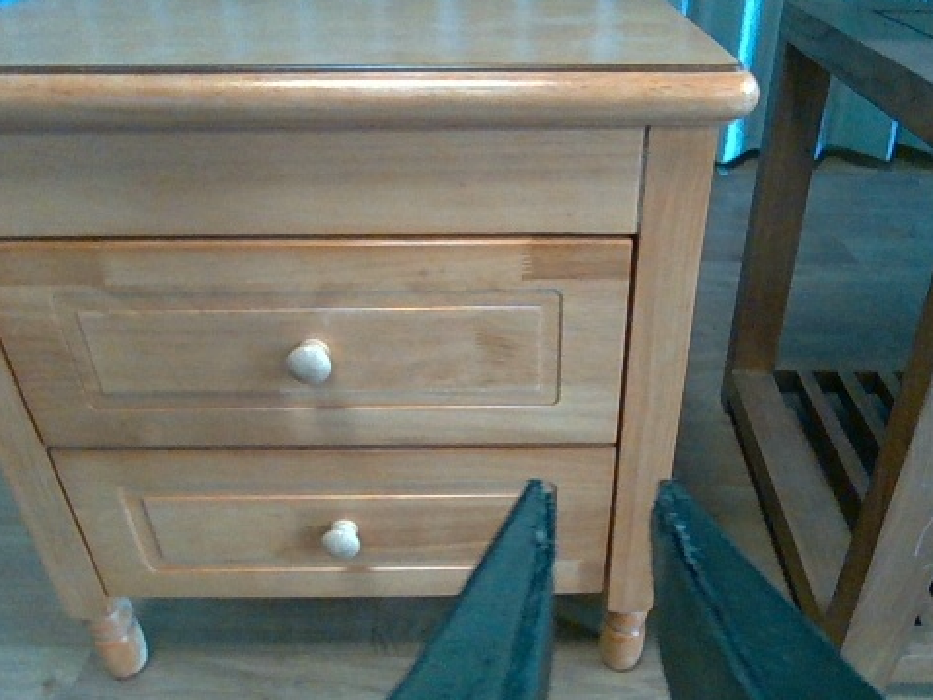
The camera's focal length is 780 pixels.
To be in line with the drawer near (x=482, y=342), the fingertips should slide 3 centimetres left.
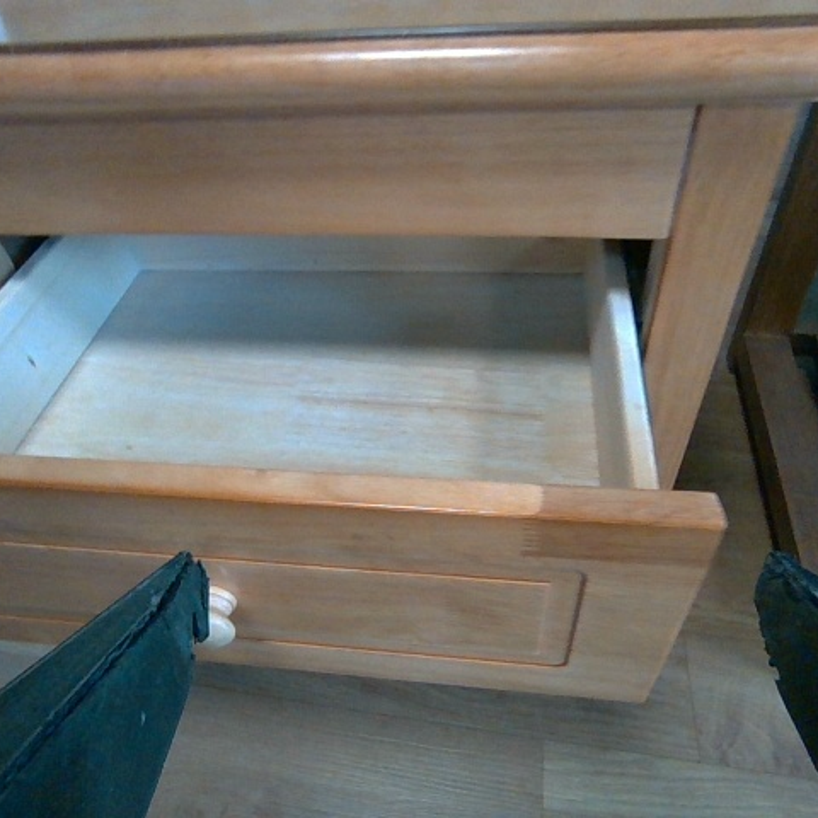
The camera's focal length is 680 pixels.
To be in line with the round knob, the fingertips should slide 9 centimetres left.
